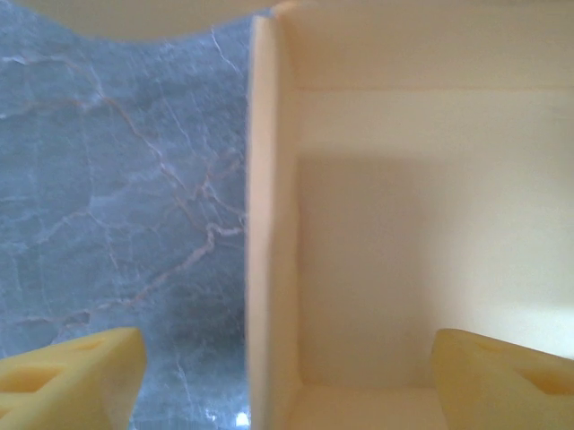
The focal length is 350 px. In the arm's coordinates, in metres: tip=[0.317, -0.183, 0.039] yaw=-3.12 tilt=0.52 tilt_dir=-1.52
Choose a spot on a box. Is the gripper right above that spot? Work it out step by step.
Box: at (411, 148)
Where the gripper would land: (289, 329)
Gap right in the image ≈ 0.043 m
Gap up in the image ≈ 0.059 m
Image right, in the arm's axes = (cos(yaw), sin(yaw)) = (cos(-3.12), sin(-3.12)) = (-1.000, -0.022)
Image up, in the arm's axes = (-sin(yaw), cos(yaw)) = (0.022, -1.000)
Move = gap right × image right + gap up × image up = 0.043 × (-1.000, -0.022) + 0.059 × (0.022, -1.000) = (-0.042, -0.060) m
Goal = tip + move = (0.317, -0.183) + (-0.042, -0.060) = (0.275, -0.243) m
Length of the move = √((-0.042)² + (-0.060)²) = 0.073 m
Lined up (within 0.02 m)? 0.073 ≥ 0.02, so no
